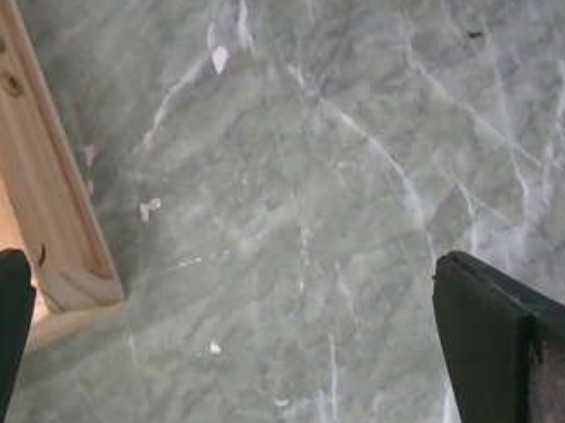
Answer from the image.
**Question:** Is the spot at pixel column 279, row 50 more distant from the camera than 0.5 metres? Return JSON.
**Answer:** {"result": false}

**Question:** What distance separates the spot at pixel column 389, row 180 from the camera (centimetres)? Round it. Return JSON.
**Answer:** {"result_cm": 26}

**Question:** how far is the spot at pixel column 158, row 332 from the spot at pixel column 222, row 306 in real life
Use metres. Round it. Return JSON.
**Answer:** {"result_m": 0.03}

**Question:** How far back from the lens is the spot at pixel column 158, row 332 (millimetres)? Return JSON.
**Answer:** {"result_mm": 298}

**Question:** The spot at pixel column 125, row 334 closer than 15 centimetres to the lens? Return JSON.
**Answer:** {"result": false}

